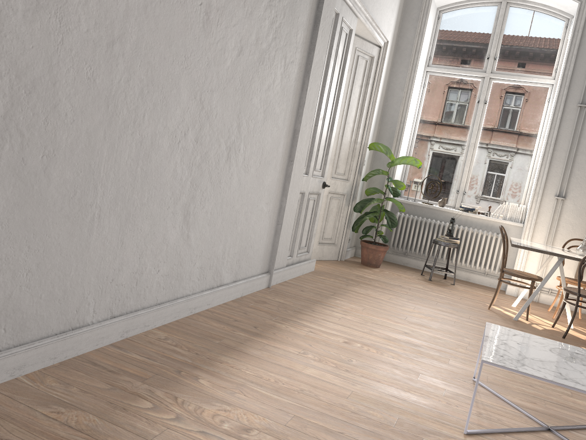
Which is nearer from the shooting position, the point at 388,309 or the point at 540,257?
the point at 388,309

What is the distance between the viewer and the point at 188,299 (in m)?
3.45

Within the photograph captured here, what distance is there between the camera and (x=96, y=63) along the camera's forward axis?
2324 millimetres

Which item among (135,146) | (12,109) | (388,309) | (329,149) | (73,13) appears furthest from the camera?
(329,149)

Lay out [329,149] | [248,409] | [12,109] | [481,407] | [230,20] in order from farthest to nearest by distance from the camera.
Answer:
1. [329,149]
2. [230,20]
3. [481,407]
4. [248,409]
5. [12,109]

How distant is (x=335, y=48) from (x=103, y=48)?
10.4ft

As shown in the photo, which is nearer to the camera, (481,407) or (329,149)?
(481,407)

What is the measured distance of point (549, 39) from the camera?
22.4ft

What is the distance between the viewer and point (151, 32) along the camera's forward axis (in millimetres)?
2607

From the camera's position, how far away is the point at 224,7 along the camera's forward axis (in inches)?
124

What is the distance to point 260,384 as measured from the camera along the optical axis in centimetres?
265

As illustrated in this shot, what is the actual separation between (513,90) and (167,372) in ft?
20.8

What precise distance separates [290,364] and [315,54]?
9.37ft

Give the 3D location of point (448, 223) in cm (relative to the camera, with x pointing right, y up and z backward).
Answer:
(216, 2, -707)

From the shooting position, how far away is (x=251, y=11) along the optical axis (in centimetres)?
344

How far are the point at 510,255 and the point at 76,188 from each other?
606 cm

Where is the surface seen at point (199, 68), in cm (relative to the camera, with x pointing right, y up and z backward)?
(-56, 93, -304)

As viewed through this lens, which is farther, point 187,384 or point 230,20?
point 230,20

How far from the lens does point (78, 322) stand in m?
2.58

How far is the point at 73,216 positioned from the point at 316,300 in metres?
2.59

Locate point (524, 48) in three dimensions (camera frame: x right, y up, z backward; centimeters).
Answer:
(317, 240, -696)

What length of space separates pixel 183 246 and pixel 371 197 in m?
3.93

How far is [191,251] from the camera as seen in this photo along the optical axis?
3.41 m
